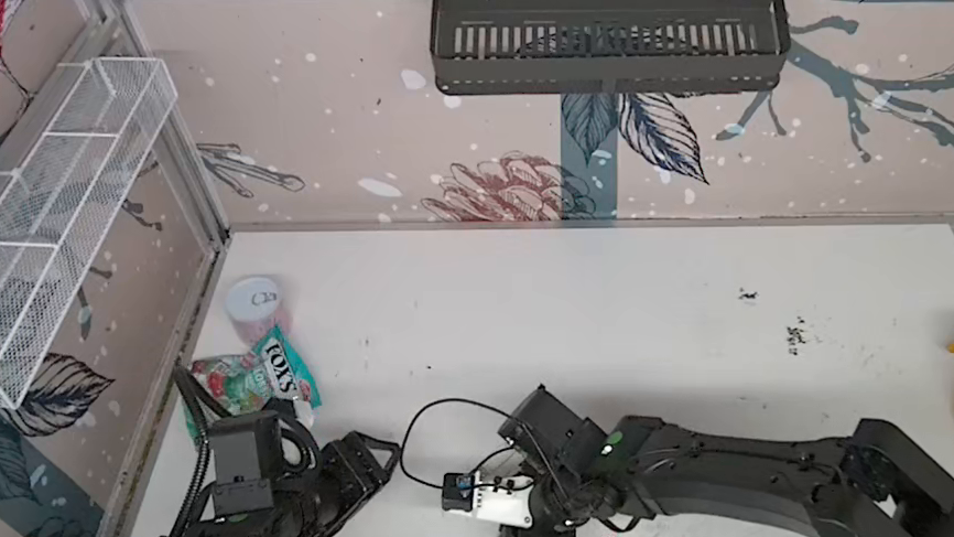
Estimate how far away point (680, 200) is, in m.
1.253
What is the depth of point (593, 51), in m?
1.063
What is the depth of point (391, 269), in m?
1.208
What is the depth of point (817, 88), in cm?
110.0
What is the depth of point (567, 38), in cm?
106.8
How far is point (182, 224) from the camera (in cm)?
120.8
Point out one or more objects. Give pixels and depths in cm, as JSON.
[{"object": "pink can", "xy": [257, 307], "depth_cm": 107.5}, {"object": "black wire basket", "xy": [577, 32], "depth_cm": 108.1}, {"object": "white wire mesh shelf", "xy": [30, 229], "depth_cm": 80.0}]
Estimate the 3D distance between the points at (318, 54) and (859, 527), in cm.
88.2
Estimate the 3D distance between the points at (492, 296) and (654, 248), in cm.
27.8
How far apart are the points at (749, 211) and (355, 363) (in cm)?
64.2
